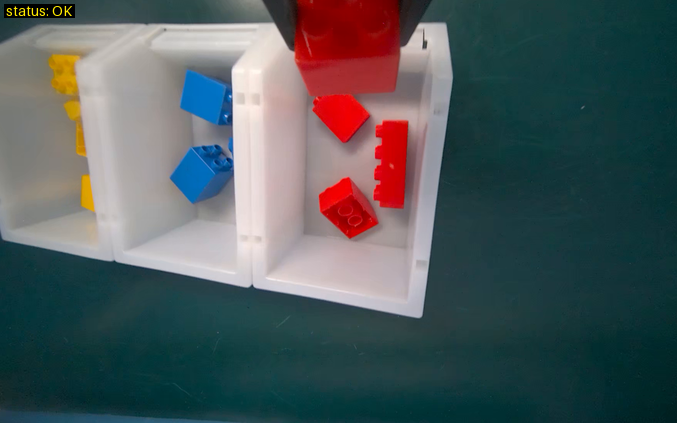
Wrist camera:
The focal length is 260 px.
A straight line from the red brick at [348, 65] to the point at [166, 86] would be 22.1 cm long.
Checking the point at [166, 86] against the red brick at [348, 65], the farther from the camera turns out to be the point at [166, 86].
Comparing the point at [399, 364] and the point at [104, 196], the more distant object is the point at [399, 364].
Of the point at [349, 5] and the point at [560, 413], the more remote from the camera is the point at [560, 413].
